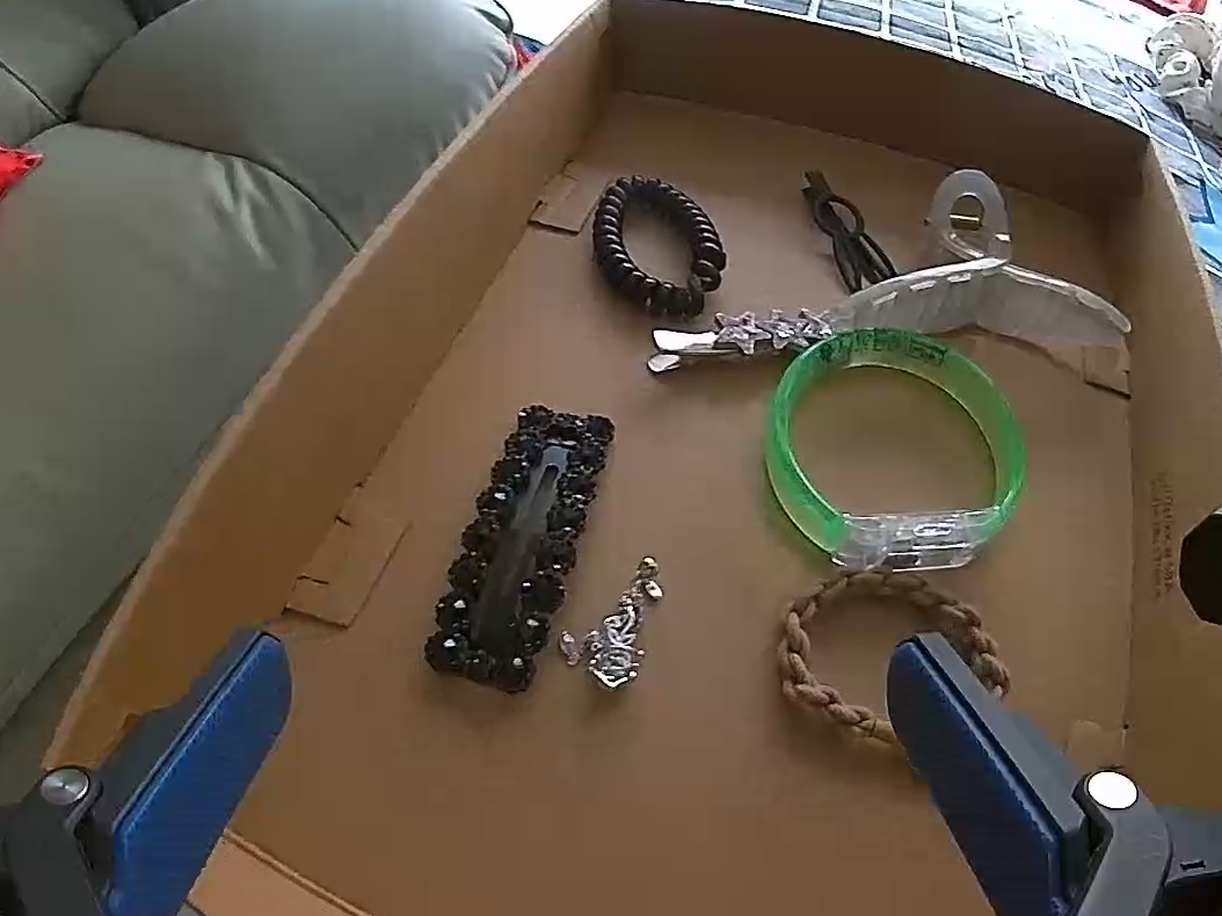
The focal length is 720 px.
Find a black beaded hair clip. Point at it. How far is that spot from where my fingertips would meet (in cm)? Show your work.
Where the fingertips would meet: at (584, 614), depth ≈ 13.1 cm
Black beaded hair clip: at (516, 559), depth ≈ 17.5 cm
Ahead = object depth − fingertip depth = 17.5 − 13.1 = 4.4 cm
Right of the fingertips ≈ -1.7 cm
Down from the fingertips ≈ -0.2 cm
Distance = √(ahead² + right² + down²) = √(4.4² + (-1.7)² + (-0.2)²) = 4.7 cm
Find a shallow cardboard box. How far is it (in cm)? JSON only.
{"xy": [438, 852], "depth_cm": 14.2}
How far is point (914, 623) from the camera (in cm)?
16.5
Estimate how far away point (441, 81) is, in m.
0.456
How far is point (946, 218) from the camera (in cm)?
21.1
